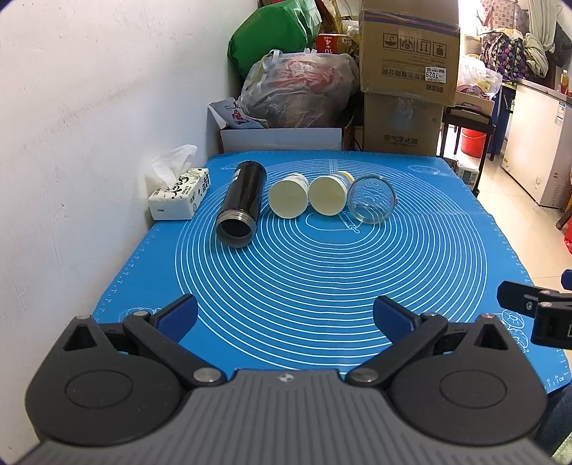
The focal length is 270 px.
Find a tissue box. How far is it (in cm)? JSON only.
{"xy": [179, 199], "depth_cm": 46.2}
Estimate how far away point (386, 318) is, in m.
0.121
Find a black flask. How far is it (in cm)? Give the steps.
Position in the image: (240, 202)
Edges: (225, 197), (260, 211)
Span in the image = sqrt((260 - 225)**2 + (211 - 197)**2) = 38 px
Physical span ~ 6.1 cm
Distance = focal length * physical span / span in the image = 270 * 6.1 / 38 = 43.3 cm
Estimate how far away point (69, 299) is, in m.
0.285
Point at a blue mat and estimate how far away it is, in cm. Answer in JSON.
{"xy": [322, 279], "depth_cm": 35.5}
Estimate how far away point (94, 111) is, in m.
0.310
